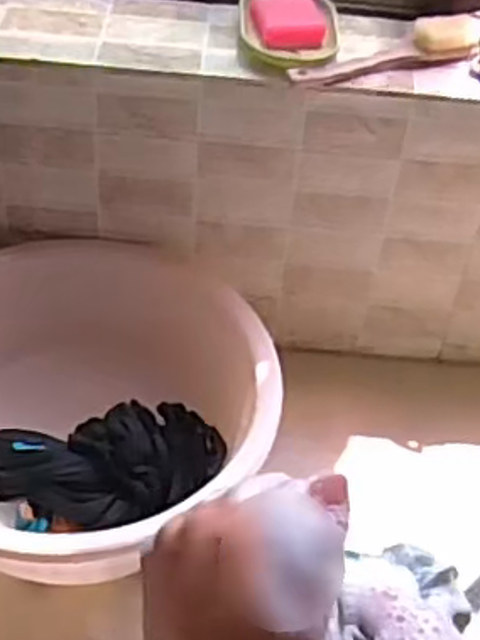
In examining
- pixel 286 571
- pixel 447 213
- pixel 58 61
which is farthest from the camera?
pixel 447 213

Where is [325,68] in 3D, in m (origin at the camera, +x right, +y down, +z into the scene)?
(0.078, -0.231, 0.891)

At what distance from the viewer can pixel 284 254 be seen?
3.415 feet

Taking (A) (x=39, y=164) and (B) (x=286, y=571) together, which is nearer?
(B) (x=286, y=571)

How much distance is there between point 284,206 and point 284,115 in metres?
0.105

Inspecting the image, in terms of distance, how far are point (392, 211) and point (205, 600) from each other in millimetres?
688

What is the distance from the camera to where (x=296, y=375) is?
1128 mm

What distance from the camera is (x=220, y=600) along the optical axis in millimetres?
362

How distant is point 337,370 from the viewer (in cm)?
113.3

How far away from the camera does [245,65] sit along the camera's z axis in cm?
91.9

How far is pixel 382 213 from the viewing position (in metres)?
0.997

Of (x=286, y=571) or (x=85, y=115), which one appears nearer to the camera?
(x=286, y=571)

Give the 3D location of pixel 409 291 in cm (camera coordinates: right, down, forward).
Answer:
(19.0, -3.2, 107.9)

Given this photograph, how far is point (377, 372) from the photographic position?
113.8 cm

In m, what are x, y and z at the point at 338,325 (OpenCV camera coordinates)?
(0.114, 0.006, 1.114)

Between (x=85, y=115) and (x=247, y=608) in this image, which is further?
(x=85, y=115)

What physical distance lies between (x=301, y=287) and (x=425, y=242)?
145 millimetres

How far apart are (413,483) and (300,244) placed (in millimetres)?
287

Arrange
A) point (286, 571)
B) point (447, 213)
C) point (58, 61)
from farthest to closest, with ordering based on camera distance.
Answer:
point (447, 213) → point (58, 61) → point (286, 571)

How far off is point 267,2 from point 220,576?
718 millimetres

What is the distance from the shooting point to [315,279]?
1.067 m

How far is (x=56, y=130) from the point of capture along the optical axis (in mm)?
950

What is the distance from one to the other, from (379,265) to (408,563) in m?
0.668
